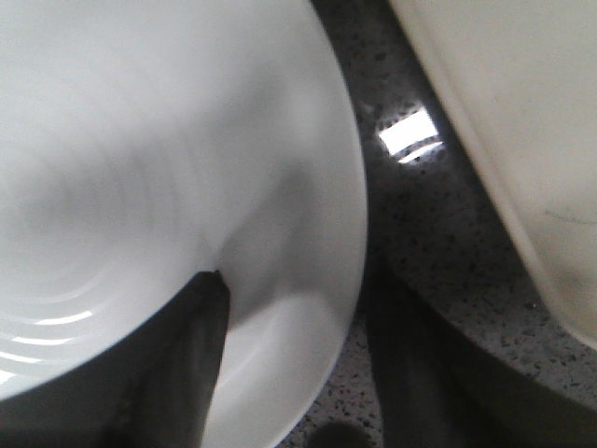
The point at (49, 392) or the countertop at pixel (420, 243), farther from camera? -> the countertop at pixel (420, 243)
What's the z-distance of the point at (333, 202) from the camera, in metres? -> roughly 0.114 m
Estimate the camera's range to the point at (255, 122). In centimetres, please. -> roughly 11.0 cm
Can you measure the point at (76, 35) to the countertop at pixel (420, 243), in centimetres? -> roughly 9.7 cm
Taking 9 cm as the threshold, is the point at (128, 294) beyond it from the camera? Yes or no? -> yes
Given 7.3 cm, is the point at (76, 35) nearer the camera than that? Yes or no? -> no
